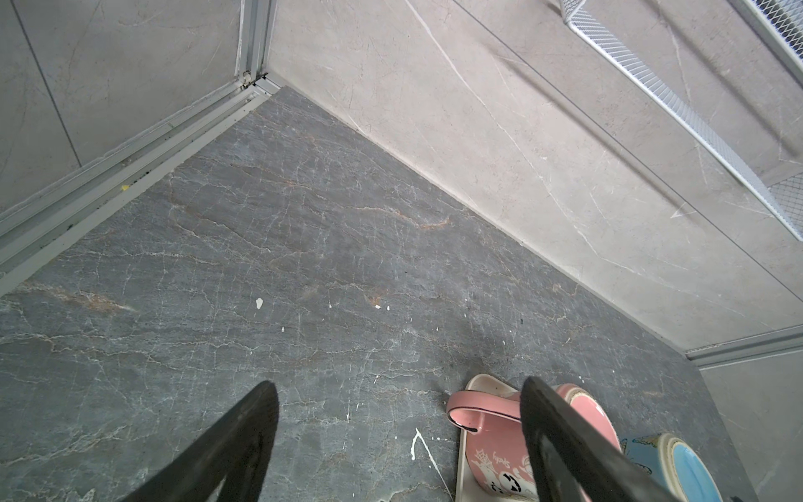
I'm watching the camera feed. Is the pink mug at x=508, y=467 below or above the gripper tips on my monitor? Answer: below
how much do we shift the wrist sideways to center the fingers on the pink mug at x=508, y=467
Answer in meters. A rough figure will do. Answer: 0.10 meters to the right
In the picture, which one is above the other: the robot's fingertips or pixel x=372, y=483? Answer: the robot's fingertips
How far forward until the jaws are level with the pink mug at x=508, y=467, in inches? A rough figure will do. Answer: 3 inches
